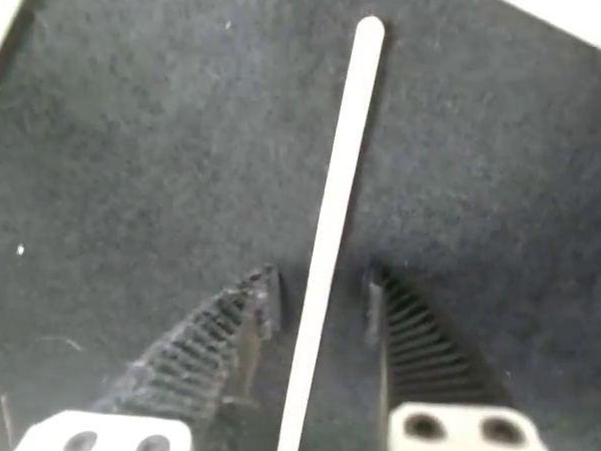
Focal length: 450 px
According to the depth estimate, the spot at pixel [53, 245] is 13cm from the camera.
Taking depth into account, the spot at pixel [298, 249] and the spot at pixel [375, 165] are 3cm apart.
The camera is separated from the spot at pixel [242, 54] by 11cm.
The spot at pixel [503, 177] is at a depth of 11cm.
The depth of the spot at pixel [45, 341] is 14cm.
